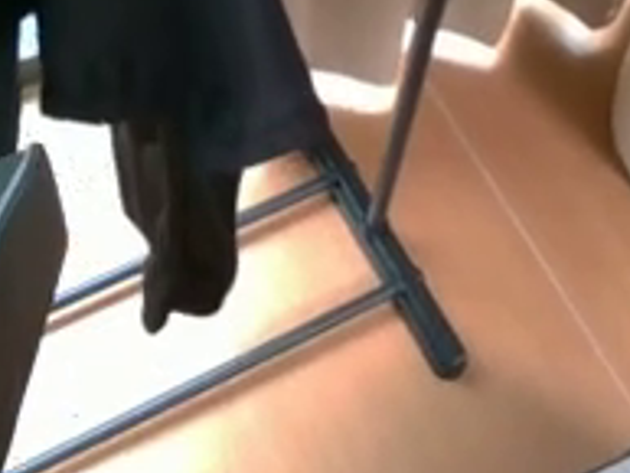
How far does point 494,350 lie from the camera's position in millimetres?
1246

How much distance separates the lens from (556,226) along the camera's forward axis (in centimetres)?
134.0

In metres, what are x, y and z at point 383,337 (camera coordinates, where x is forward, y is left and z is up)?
(1.244, -0.081, -0.119)

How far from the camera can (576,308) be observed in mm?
1286

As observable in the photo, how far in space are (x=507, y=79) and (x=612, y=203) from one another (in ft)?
0.755

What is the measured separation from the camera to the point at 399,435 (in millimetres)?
1186

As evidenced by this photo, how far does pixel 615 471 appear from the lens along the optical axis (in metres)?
0.955

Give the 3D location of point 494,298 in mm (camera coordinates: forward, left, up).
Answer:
(1282, -220, -76)

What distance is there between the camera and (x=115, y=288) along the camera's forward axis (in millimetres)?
1245

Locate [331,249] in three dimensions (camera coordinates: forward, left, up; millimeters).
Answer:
(1296, -21, -16)

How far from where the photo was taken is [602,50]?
1.475 m

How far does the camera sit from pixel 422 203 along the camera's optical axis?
52.75 inches

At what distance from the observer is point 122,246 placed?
1.277 metres
